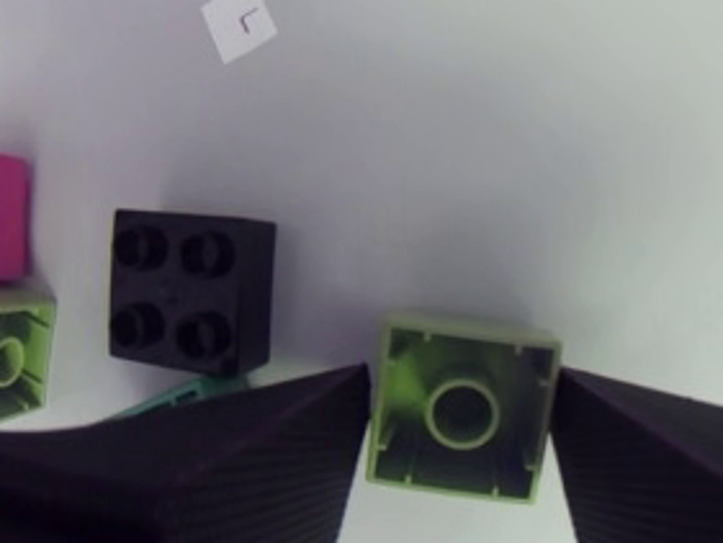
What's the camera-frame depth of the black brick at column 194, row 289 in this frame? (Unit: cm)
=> 11.4 centimetres
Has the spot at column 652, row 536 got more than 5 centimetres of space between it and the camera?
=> Yes
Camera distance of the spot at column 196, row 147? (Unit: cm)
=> 13.3 centimetres
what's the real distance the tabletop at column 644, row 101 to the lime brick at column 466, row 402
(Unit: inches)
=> 3.0 inches
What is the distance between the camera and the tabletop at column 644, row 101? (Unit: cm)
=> 11.3 centimetres
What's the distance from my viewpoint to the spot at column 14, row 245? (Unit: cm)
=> 13.8 centimetres
